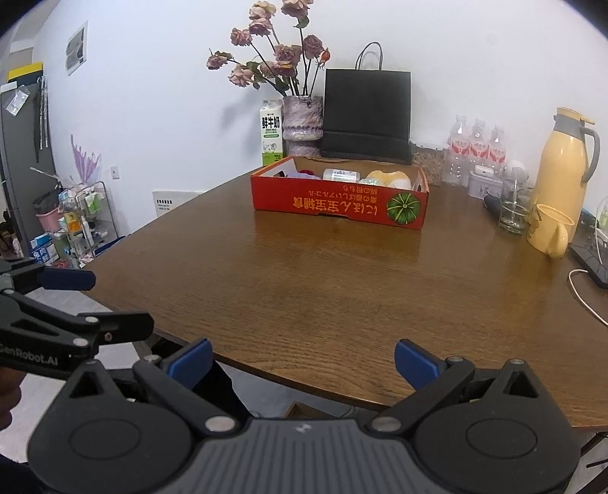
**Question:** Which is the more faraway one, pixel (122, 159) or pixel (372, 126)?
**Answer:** pixel (122, 159)

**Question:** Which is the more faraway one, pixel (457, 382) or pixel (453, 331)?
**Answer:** pixel (453, 331)

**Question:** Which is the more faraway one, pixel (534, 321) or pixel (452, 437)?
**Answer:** pixel (534, 321)

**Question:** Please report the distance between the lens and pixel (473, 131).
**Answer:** approximately 66.0 centimetres

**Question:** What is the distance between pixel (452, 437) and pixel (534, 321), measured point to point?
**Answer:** approximately 33.9 centimetres

